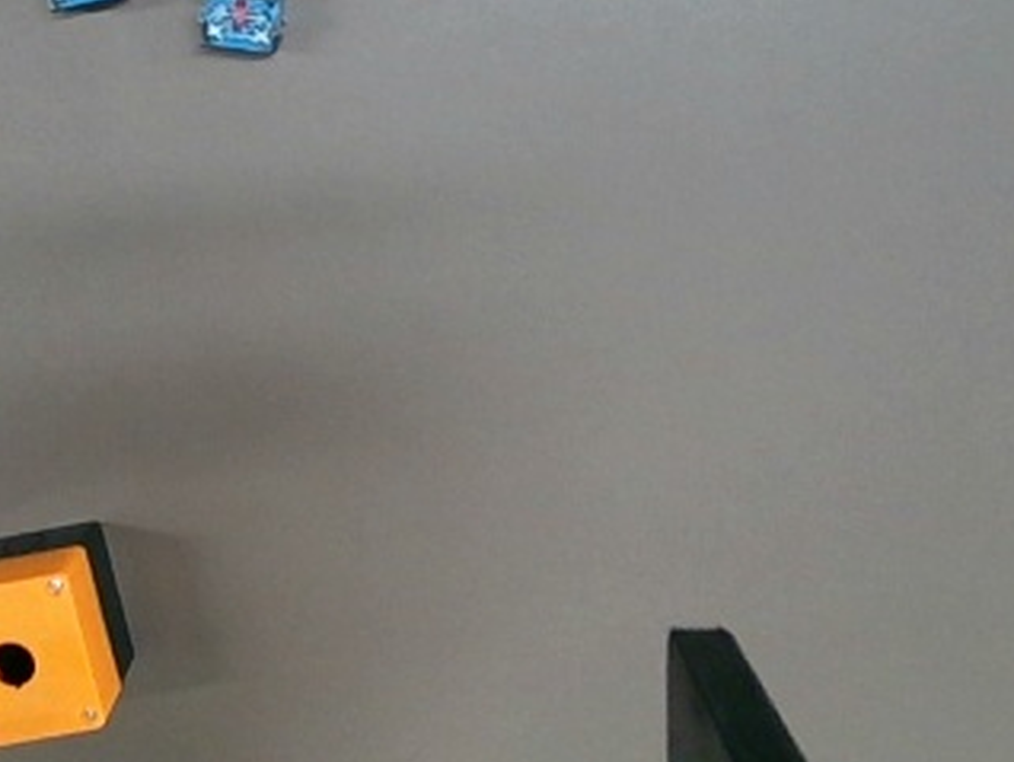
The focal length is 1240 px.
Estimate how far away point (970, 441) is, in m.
0.60
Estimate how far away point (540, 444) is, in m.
0.61
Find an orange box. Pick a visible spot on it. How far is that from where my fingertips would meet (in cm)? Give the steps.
Where the fingertips would meet: at (305, 655), depth ≈ 16.4 cm
Orange box: at (30, 629), depth ≈ 56.7 cm
Ahead = object depth − fingertip depth = 56.7 − 16.4 = 40.3 cm
Right of the fingertips ≈ -15.4 cm
Down from the fingertips ≈ 13.6 cm
Distance = √(ahead² + right² + down²) = √(40.3² + (-15.4)² + 13.6²) = 45.2 cm
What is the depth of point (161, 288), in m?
0.60
